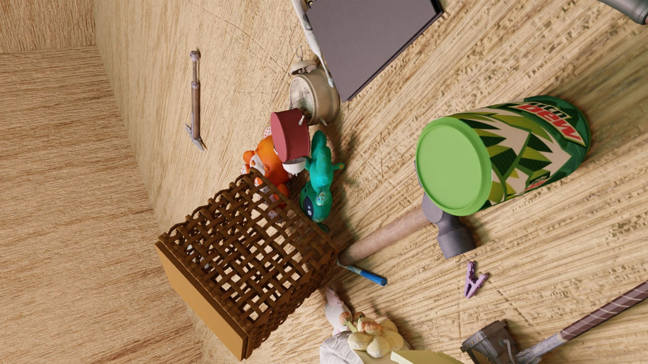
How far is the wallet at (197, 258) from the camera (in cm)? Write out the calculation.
Edge pixels: (187, 247), (207, 269)
Physical span ≈ 11.7 cm
Span in the image = √((207 - 187)² + (269 - 247)²) = 30 px
Focal length ≈ 460 px
Depth = focal length · physical span / span in the image = 460 · 11.7 / 30 = 179.4 cm
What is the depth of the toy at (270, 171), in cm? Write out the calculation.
Edge pixels: (269, 126), (272, 218)
Physical span ≈ 18.7 cm
Span in the image = √((272 - 269)² + (218 - 126)²) = 92 px
Depth = focal length · physical span / span in the image = 460 · 18.7 / 92 = 93.5 cm
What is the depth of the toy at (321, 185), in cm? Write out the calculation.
Edge pixels: (317, 130), (327, 232)
Physical span ≈ 17.5 cm
Span in the image = √((327 - 317)² + (232 - 130)²) = 102 px
Depth = focal length · physical span / span in the image = 460 · 17.5 / 102 = 78.9 cm
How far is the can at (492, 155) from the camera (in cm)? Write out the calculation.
Edge pixels: (418, 180), (584, 114)
Physical span ≈ 15.7 cm
Span in the image = √((584 - 418)² + (180 - 114)²) = 179 px
Depth = focal length · physical span / span in the image = 460 · 15.7 / 179 = 40.3 cm
